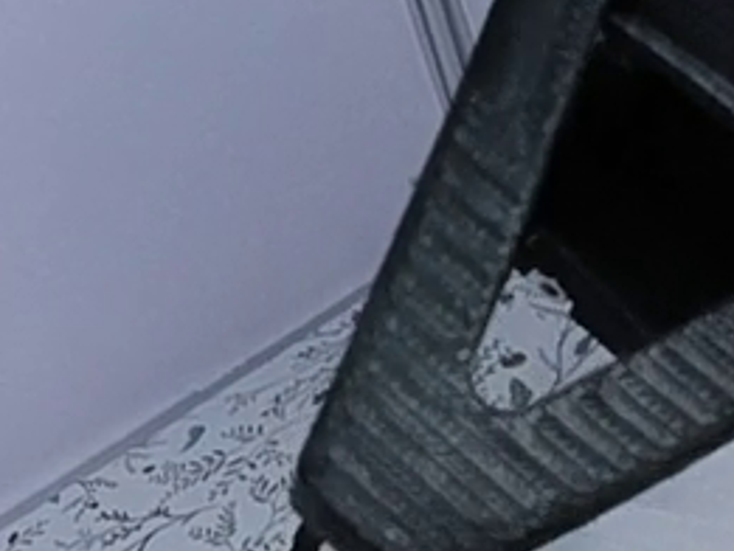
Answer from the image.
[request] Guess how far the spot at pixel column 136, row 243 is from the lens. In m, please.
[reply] approx. 0.658 m
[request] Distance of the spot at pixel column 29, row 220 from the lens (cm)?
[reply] approx. 61.2 cm
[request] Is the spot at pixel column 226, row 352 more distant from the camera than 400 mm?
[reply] yes
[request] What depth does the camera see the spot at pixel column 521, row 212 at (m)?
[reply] approx. 0.081 m
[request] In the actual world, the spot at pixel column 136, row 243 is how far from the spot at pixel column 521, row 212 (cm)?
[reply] approx. 60.3 cm
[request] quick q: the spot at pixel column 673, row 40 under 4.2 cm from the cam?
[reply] no
